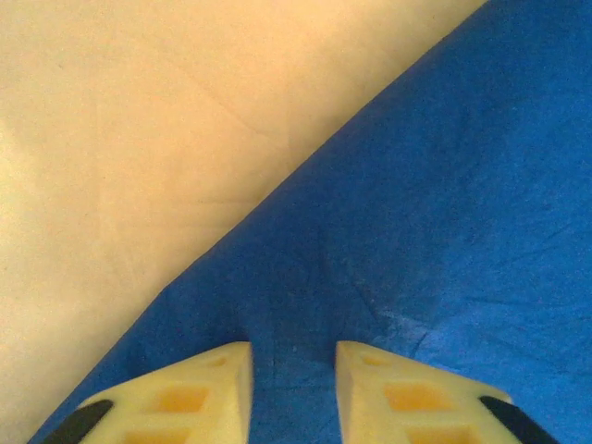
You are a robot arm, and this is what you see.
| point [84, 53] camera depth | 7.4 cm. |
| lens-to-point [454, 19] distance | 8.9 cm. |
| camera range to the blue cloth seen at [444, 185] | 9.5 cm. |
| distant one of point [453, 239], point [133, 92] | Point [453, 239]. |
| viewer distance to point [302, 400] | 10.4 cm. |
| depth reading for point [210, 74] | 8.1 cm. |
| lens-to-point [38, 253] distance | 8.8 cm. |
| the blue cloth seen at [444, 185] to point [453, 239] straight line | 1.5 cm. |
